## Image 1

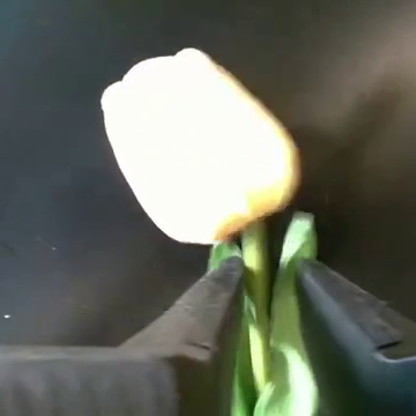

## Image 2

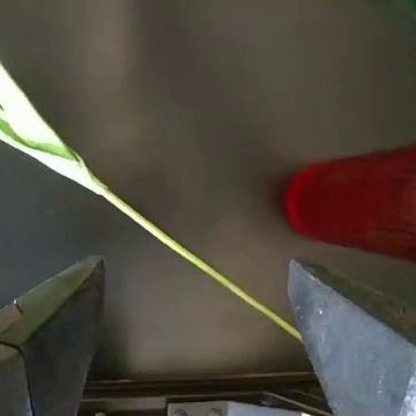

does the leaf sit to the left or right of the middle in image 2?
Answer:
Left.
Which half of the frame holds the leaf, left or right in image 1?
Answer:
Right.
